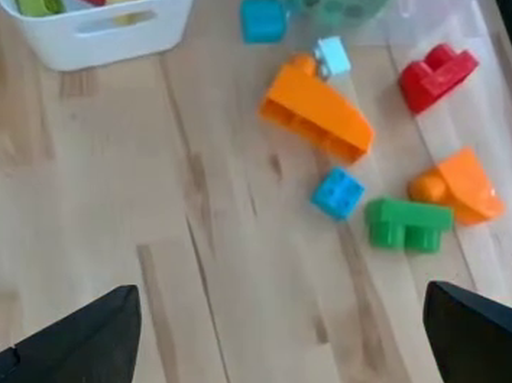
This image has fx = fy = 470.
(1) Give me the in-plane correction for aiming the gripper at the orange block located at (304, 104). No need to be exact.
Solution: 0.03 meters right; 0.02 meters up.
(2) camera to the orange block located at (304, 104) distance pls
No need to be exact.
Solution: Around 0.38 meters.
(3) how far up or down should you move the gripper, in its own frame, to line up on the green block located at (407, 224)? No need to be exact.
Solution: 0.07 meters down.
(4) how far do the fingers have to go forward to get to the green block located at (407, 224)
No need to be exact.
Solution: Around 0.26 meters.
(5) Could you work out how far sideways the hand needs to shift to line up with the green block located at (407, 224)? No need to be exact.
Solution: 0.12 meters right.
